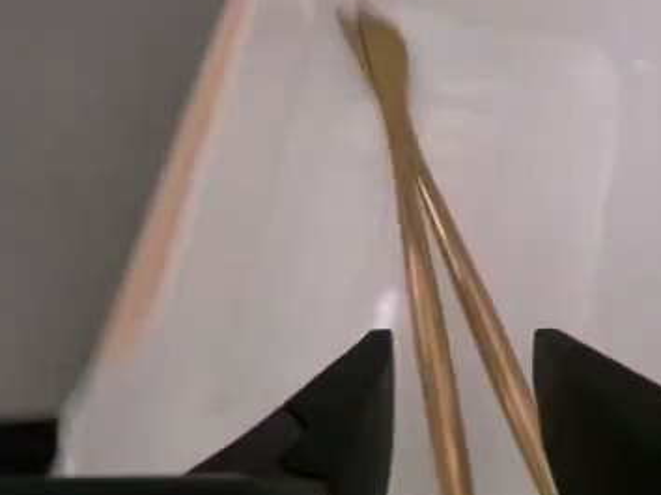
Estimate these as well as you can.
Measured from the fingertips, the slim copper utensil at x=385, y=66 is 0.138 m away.
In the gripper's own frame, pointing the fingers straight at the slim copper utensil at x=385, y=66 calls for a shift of 0.019 m to the left and 0.044 m up.
